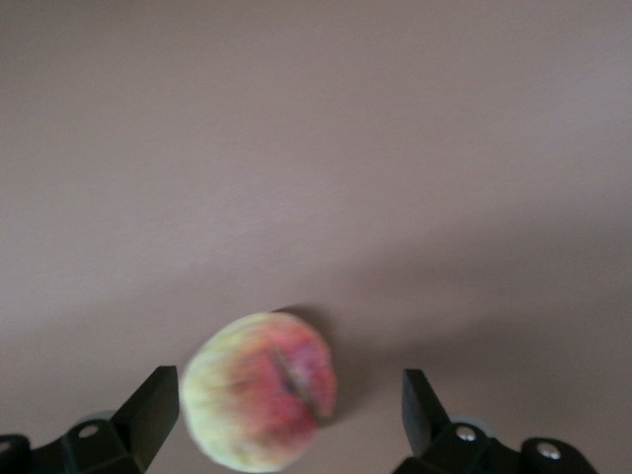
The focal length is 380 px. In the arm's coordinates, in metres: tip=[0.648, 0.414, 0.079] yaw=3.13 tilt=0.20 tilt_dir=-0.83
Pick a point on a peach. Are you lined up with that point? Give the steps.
Peach: at (258, 389)
Spot straight below the gripper: (306, 354)
Offset right in the picture: about -0.019 m
Offset up in the picture: about -0.008 m
Picture right, in the arm's axes = (cos(yaw), sin(yaw)) = (cos(3.13), sin(3.13)) = (-1.000, 0.012)
Picture up, in the arm's axes = (-sin(yaw), cos(yaw)) = (-0.012, -1.000)
Move = offset right * picture right + offset up * picture up = -0.019 * (-1.000, 0.012) + (-0.008) * (-0.012, -1.000) = (0.019, 0.008) m
Goal = tip + move = (0.648, 0.414) + (0.019, 0.008) = (0.667, 0.422) m
Distance to move = sqrt(0.019^2 + 0.008^2) = 0.021 m
Lined up (within 0.02 m)? 0.021 >= 0.02, so no
